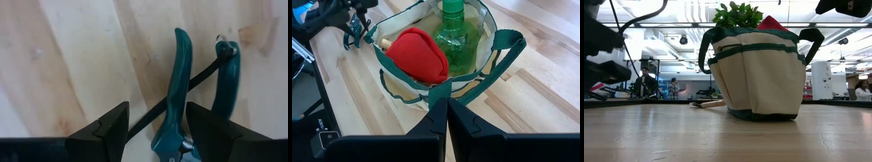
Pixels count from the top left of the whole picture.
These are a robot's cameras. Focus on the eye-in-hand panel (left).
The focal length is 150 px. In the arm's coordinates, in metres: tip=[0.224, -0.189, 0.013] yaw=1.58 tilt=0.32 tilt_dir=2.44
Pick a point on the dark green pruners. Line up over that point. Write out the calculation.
Dark green pruners: pixel (178, 90)
Spot straight below the gripper: (155, 105)
Offset right in the picture: about 0.011 m
Offset up in the picture: about 0.015 m
Picture right, in the arm's axes = (cos(yaw), sin(yaw)) = (cos(1.58), sin(1.58)) = (-0.009, 1.000)
Picture up, in the arm's axes = (-sin(yaw), cos(yaw)) = (-1.000, -0.009)
Move = offset right * picture right + offset up * picture up = 0.011 * (-0.009, 1.000) + 0.015 * (-1.000, -0.009) = (-0.015, 0.011) m
Goal = tip + move = (0.224, -0.189) + (-0.015, 0.011) = (0.209, -0.178) m
Length of the move = sqrt((-0.015)^2 + 0.011^2) = 0.019 m
Already lined up (within 0.02 m)? 0.019 < 0.02, so yes
